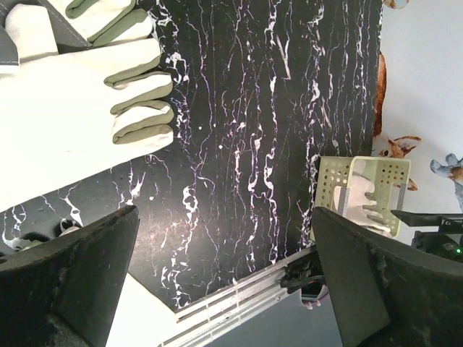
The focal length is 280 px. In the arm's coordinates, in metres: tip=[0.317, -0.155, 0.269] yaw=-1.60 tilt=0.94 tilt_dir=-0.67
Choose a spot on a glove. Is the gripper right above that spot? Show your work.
Glove: pixel (82, 113)
Going straight down, the gripper lands at: (96, 164)
Error right in the image ≈ -0.012 m
Error up in the image ≈ 0.059 m
Image right, in the arm's axes = (cos(yaw), sin(yaw)) = (cos(-1.60), sin(-1.60)) = (-0.029, -1.000)
Image up, in the arm's axes = (-sin(yaw), cos(yaw)) = (1.000, -0.029)
Move = error right · image right + error up · image up = -0.012 · (-0.029, -1.000) + 0.059 · (1.000, -0.029) = (0.059, 0.010) m
Goal = tip + move = (0.317, -0.155) + (0.059, 0.010) = (0.376, -0.145) m
Distance to move = √(0.059² + 0.010²) = 0.060 m
Lined up (within 0.02 m)? 0.060 ≥ 0.02, so no
